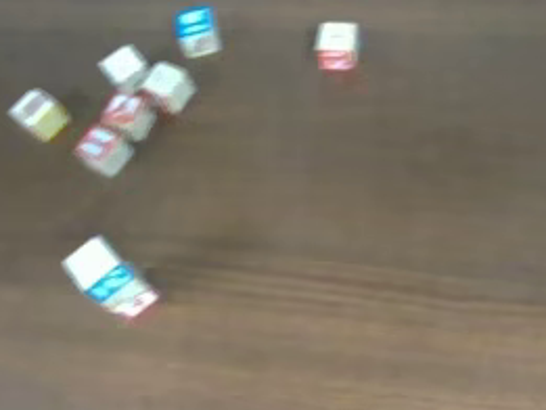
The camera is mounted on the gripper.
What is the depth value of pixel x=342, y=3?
Depth: 26.9 in.
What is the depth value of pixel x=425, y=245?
Depth: 21.7 in.
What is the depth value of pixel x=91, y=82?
Depth: 27.3 in.
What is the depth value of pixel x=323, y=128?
Depth: 24.4 in.
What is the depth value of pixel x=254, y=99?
Depth: 25.5 in.
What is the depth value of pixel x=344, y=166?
Depth: 23.5 in.
